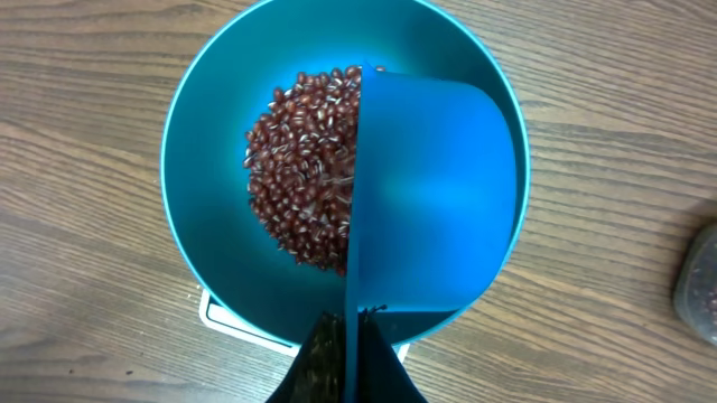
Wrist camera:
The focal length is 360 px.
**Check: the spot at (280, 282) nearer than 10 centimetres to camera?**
no

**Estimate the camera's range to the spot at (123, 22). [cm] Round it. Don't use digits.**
twenty-six centimetres

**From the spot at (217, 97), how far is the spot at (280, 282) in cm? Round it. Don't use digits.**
ten centimetres

